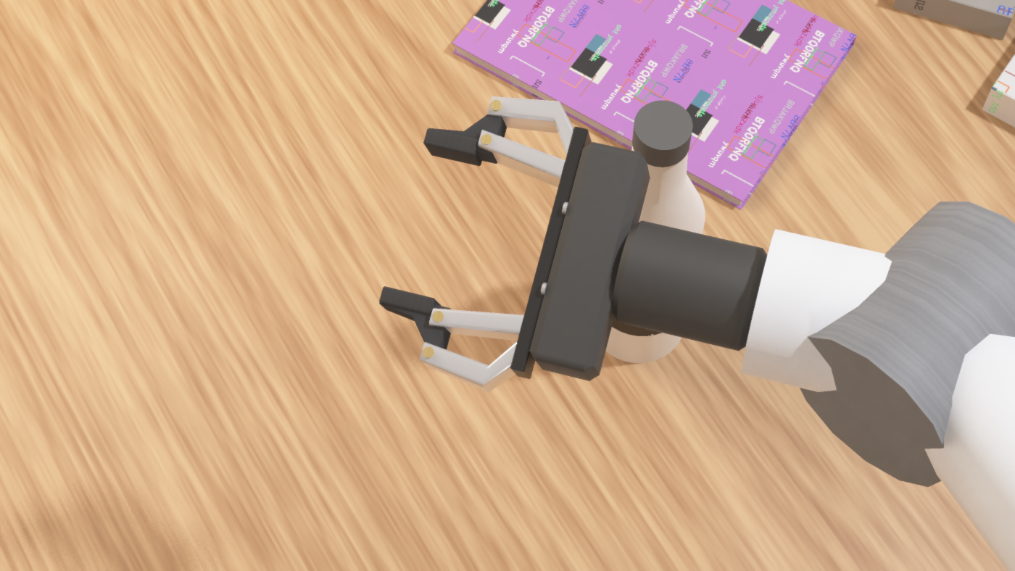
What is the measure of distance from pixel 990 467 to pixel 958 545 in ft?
1.36

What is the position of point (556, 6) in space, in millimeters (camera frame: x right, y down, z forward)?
(34, -193, 1150)

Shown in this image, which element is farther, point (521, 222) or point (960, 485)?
point (521, 222)

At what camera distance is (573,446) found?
1.01m

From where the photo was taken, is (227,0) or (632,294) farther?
(227,0)

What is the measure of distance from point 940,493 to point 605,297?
1.395 feet

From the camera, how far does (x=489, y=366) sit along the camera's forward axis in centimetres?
66.2

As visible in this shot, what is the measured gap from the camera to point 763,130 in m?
1.10

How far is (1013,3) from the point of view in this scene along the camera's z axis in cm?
112.8

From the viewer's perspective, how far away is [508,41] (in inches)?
44.76

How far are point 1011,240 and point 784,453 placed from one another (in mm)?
402

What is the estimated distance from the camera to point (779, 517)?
39.11 inches

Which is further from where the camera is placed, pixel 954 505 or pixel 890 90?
pixel 890 90

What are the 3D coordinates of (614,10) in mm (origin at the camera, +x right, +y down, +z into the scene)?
(74, -190, 1148)

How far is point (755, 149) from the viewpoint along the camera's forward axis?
1.10m

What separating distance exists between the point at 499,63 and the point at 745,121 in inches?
6.72

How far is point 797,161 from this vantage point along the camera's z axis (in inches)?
43.50
